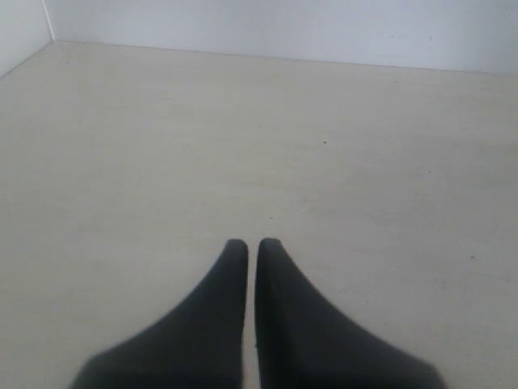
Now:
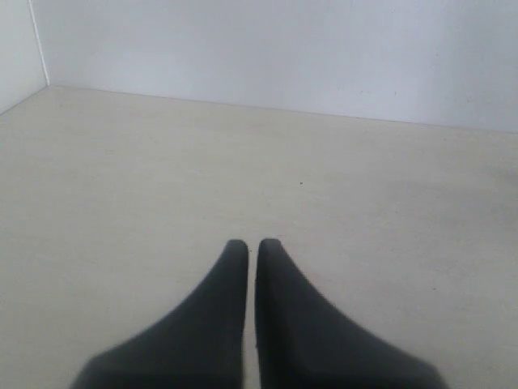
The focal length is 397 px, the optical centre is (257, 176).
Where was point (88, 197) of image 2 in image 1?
[99, 162]
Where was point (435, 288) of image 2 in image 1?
[473, 256]
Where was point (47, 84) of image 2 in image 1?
[52, 39]
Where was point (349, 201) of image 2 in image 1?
[377, 161]
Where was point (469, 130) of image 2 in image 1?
[510, 77]
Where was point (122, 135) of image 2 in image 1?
[132, 94]
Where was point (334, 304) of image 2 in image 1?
[362, 275]
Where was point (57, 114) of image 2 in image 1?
[63, 72]
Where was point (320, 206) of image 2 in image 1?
[345, 167]
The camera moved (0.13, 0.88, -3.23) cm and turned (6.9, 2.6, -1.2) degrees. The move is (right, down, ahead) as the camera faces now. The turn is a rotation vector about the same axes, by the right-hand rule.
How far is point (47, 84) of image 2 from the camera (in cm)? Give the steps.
Same point in image 1: (52, 39)
Lens distortion: small
Corrected for the turn = (52, 39) rotated by (-6.9, -2.6, 1.2) degrees = (39, 84)
Shift in x = 39 - 47 = -8 px, too small to triangulate
Depth: about 72.6 cm
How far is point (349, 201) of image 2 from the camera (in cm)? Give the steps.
Same point in image 1: (377, 161)
Lens distortion: small
Corrected for the turn = (377, 161) rotated by (-6.9, -2.6, 1.2) degrees = (358, 211)
Shift in y = 211 - 201 = 10 px
Pixels from centre = 211 - 176 = 35 px
Depth = (focal length * move down - pixels from centre * move ahead) / shift = (397 * 0.88 - 35 * (-3.23)) / 10 = (349.36 - (-113.05)) / 10 = 462.41 / 10 = 46.2 cm
